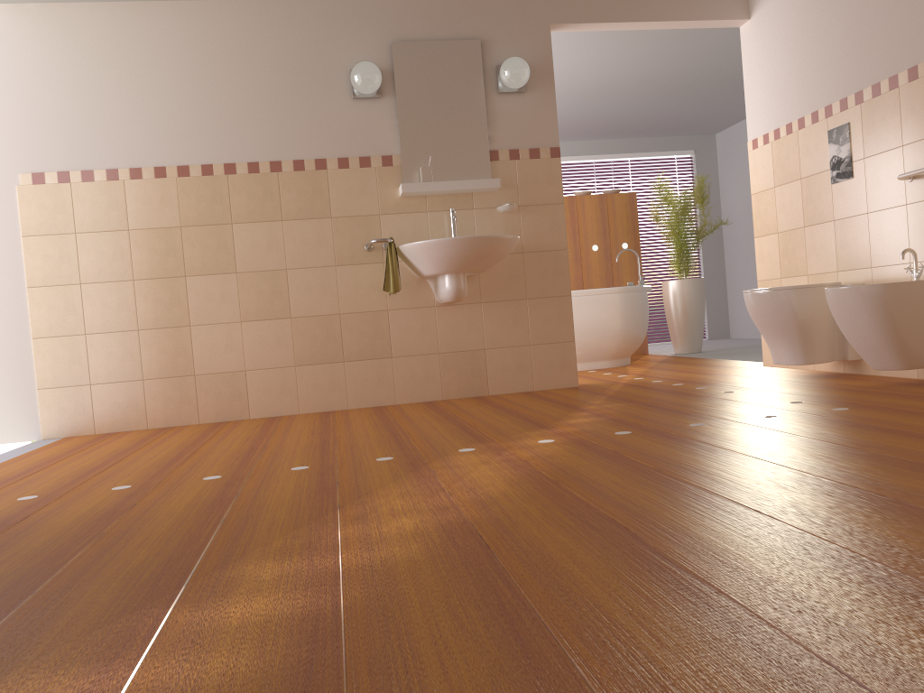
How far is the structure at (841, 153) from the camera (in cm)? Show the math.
Edge pixels: (838, 126), (842, 180)
Real span: about 28.0 cm
Apparent span = sqrt((842 - 838)^2 + (180 - 126)^2) = 54 px
Focal length: about 800 px
Distance = focal length * real span / apparent span = 800 * 28.0 / 54 = 414.8 cm
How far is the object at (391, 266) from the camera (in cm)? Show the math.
Edge pixels: (391, 238), (391, 294)
Real span: about 30.3 cm
Apparent span = 294 - 238 = 56 px
Distance = focal length * real span / apparent span = 800 * 30.3 / 56 = 432.9 cm
